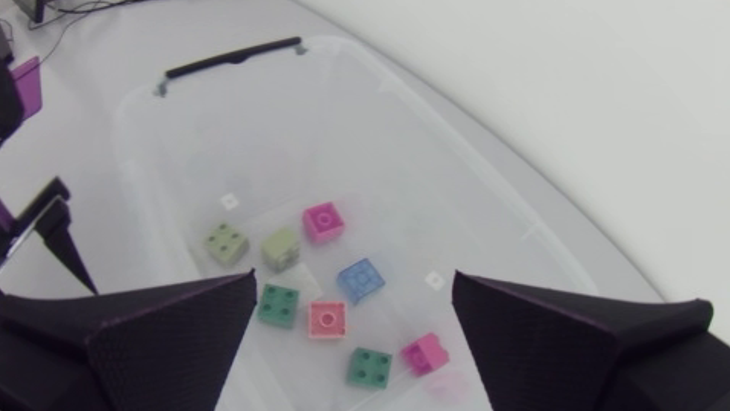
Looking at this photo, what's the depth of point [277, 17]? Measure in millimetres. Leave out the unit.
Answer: 607
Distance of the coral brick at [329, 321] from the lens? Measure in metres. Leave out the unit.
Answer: 0.285
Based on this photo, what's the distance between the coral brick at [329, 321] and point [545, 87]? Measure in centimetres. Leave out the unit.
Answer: 40.8
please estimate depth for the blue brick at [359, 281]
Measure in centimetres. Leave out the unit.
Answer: 31.0
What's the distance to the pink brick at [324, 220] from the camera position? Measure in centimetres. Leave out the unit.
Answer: 34.3
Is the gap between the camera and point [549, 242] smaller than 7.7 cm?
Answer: no
